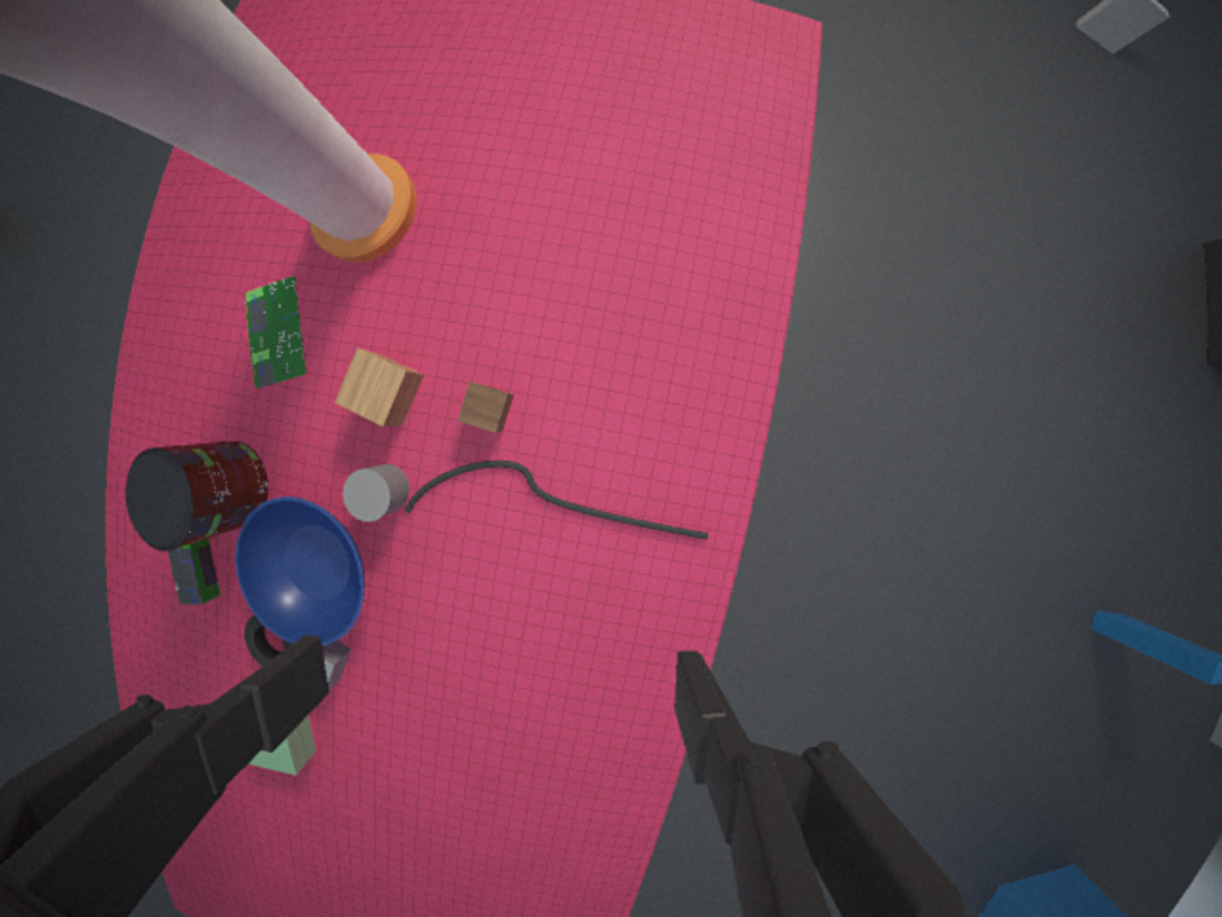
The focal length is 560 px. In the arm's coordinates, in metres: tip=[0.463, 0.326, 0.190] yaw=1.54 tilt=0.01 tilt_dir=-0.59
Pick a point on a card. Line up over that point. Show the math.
Card: pixel (275, 333)
Spot straight below the gripper: (556, 519)
Gap right in the image ≈ -0.238 m
Gap up in the image ≈ 0.149 m
Image right, in the arm's axes = (cos(yaw), sin(yaw)) = (cos(1.54), sin(1.54)) = (0.031, 1.000)
Image up, in the arm's axes = (-sin(yaw), cos(yaw)) = (-1.000, 0.031)
Move = gap right × image right + gap up × image up = -0.238 × (0.031, 1.000) + 0.149 × (-1.000, 0.031) = (-0.156, -0.233) m
Target = tip + move = (0.463, 0.326) + (-0.156, -0.233) = (0.307, 0.093) m
Distance to move = √((-0.156)² + (-0.233)²) = 0.280 m
Lined up to begin with (within 0.02 m)? 0.280 ≥ 0.02, so no
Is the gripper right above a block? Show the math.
Block: pixel (485, 407)
Spot straight below the gripper: (556, 519)
Gap right in the image ≈ -0.047 m
Gap up in the image ≈ 0.083 m
Image right, in the arm's axes = (cos(yaw), sin(yaw)) = (cos(1.54), sin(1.54)) = (0.031, 1.000)
Image up, in the arm's axes = (-sin(yaw), cos(yaw)) = (-1.000, 0.031)
Move = gap right × image right + gap up × image up = -0.047 × (0.031, 1.000) + 0.083 × (-1.000, 0.031) = (-0.084, -0.044) m
Target = tip + move = (0.463, 0.326) + (-0.084, -0.044) = (0.379, 0.282) m
Distance to move = √((-0.084)² + (-0.044)²) = 0.095 m
Lined up (within 0.02 m)? 0.095 ≥ 0.02, so no
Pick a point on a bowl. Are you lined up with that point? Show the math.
Bowl: pixel (300, 570)
Spot straight below the gripper: (556, 519)
Gap right in the image ≈ -0.218 m
Gap up in the image ≈ -0.048 m
Image right, in the arm's axes = (cos(yaw), sin(yaw)) = (cos(1.54), sin(1.54)) = (0.031, 1.000)
Image up, in the arm's axes = (-sin(yaw), cos(yaw)) = (-1.000, 0.031)
Move = gap right × image right + gap up × image up = -0.218 × (0.031, 1.000) + (-0.048) × (-1.000, 0.031) = (0.041, -0.219) m
Target = tip + move = (0.463, 0.326) + (0.041, -0.219) = (0.504, 0.107) m
Distance to move = √(0.041² + (-0.219)²) = 0.223 m
Lined up (within 0.02 m)? 0.223 ≥ 0.02, so no
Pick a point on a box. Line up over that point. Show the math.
Box: pixel (195, 574)
Spot straight below the gripper: (556, 519)
Gap right in the image ≈ -0.318 m
Gap up in the image ≈ -0.053 m
Image right, in the arm's axes = (cos(yaw), sin(yaw)) = (cos(1.54), sin(1.54)) = (0.031, 1.000)
Image up, in the arm's axes = (-sin(yaw), cos(yaw)) = (-1.000, 0.031)
Move = gap right × image right + gap up × image up = -0.318 × (0.031, 1.000) + (-0.053) × (-1.000, 0.031) = (0.043, -0.320) m
Target = tip + move = (0.463, 0.326) + (0.043, -0.320) = (0.506, 0.006) m
Distance to move = √(0.043² + (-0.320)²) = 0.323 m
Lined up to begin with (within 0.02 m)? 0.323 ≥ 0.02, so no
